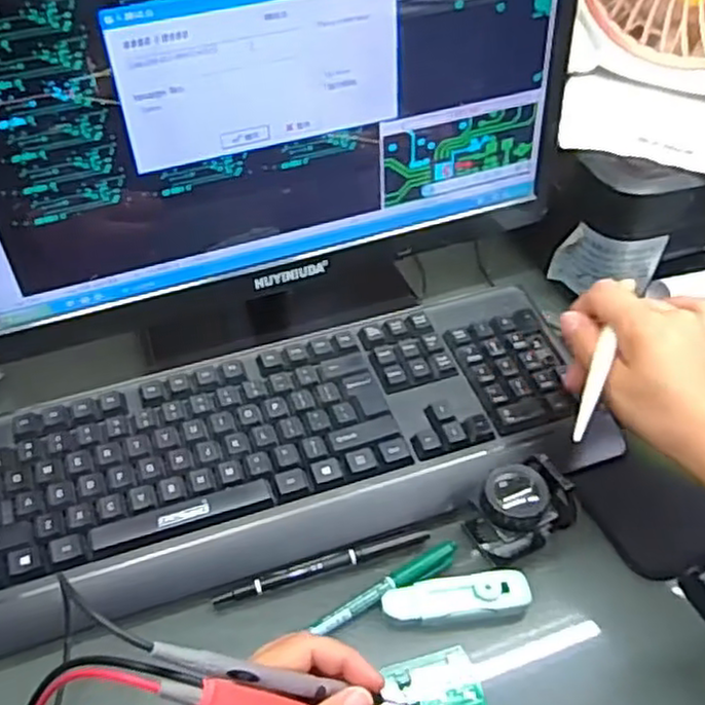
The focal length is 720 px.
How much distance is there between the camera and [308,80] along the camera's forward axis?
468 millimetres

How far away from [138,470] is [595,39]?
0.51 m

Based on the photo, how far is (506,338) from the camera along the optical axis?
54.6cm

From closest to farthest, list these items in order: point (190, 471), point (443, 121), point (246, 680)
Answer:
point (246, 680) → point (190, 471) → point (443, 121)

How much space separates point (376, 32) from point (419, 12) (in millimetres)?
31

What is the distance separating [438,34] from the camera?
0.48m

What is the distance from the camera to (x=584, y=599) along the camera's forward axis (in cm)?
43.6

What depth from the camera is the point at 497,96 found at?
530 millimetres

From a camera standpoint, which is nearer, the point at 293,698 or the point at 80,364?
the point at 293,698

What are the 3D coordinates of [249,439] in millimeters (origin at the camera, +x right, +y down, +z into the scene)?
(-70, 59, 474)

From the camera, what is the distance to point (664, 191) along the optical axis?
55.1 cm

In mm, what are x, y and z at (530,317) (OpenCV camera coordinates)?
(136, -25, 563)

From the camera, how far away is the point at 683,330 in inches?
16.56

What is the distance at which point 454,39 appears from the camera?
491 millimetres

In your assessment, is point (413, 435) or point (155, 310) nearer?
point (413, 435)

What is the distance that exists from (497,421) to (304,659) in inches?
9.09

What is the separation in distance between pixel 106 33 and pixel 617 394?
352 mm

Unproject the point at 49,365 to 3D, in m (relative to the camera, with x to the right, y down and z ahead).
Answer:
(-0.247, 0.012, 0.571)

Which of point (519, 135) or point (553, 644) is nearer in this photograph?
point (553, 644)

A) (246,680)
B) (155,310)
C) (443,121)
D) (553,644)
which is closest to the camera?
(246,680)

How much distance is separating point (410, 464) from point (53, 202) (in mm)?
282

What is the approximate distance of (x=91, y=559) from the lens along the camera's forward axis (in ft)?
1.36

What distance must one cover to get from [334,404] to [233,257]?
128 millimetres
